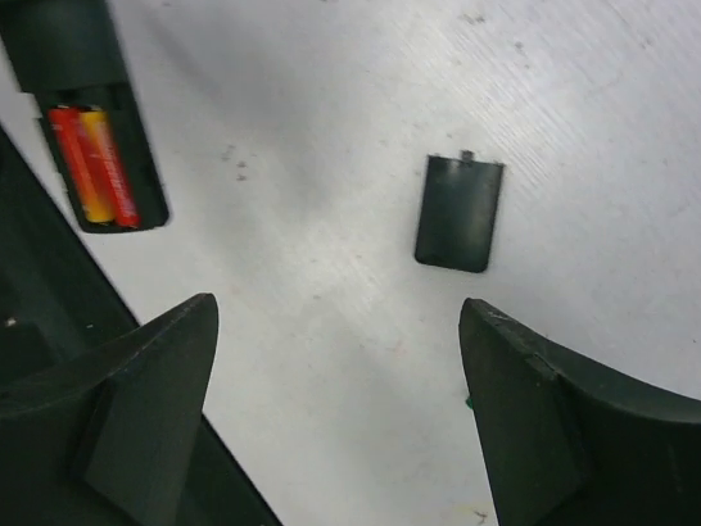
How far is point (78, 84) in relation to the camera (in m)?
0.161

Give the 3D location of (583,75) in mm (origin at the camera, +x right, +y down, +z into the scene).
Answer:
(112, -91, 239)

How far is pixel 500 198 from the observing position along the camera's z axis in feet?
0.839

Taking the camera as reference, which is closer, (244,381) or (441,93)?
(441,93)

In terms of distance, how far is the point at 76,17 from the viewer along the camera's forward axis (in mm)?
151

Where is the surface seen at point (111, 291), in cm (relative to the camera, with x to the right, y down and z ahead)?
(-15.5, 1.9, 32.6)

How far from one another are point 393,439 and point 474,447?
0.044m

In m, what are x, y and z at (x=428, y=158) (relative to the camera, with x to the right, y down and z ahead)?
(0.040, -0.054, 0.261)

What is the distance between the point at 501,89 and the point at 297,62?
111mm

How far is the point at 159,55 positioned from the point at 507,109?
20.4 cm

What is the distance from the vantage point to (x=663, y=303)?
0.796 feet

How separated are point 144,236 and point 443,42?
0.210 m

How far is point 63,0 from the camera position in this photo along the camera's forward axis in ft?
0.485

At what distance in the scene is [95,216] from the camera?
18.8 cm

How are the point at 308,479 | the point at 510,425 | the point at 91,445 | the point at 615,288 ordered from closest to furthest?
the point at 91,445
the point at 510,425
the point at 615,288
the point at 308,479

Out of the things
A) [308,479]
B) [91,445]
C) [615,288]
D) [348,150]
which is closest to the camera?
[91,445]

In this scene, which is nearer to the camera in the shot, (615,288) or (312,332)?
(615,288)

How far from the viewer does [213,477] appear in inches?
12.65

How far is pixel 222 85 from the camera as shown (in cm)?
28.8

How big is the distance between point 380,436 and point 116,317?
18.4 cm

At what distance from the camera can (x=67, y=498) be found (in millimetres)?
70

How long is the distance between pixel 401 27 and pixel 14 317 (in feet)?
1.047

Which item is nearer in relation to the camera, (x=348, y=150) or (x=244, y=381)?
(x=348, y=150)
